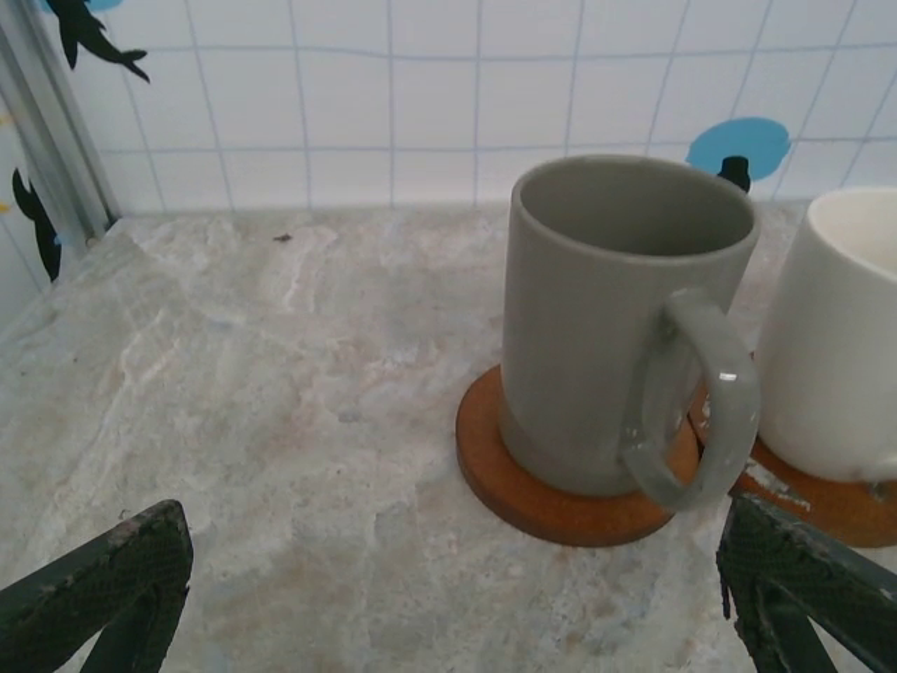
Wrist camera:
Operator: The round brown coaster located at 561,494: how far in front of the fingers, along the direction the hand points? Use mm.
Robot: Around 102 mm forward.
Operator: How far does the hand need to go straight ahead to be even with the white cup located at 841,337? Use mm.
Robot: The white cup located at 841,337: 97 mm.
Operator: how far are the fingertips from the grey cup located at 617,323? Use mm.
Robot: Distance is 94 mm.
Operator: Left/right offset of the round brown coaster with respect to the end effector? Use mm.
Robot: It comes to 45 mm to the right.
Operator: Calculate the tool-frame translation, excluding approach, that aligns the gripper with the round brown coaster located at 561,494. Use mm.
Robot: Move 45 mm to the right and 88 mm down.
